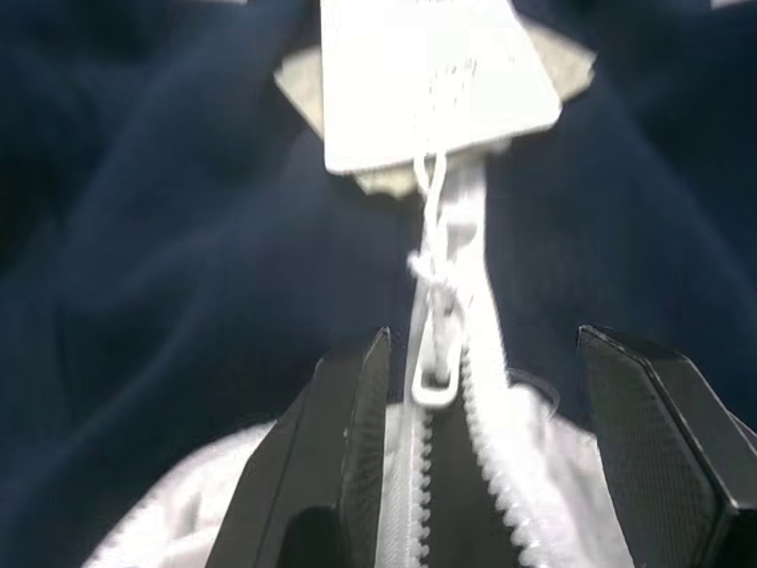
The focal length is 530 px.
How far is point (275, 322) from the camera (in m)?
0.108
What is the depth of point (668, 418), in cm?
6.9
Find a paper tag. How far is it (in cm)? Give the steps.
Pixel: (433, 68)
Endpoints: (323, 79), (544, 72)
Size in pixels = √((544 − 323)² + (79 − 72)²) = 221 px
Actual size ≈ 6.1 cm
Distance = focal length × actual size / size in pixels = 530 × 6.1 / 221 = 14.6 cm
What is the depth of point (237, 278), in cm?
10.9
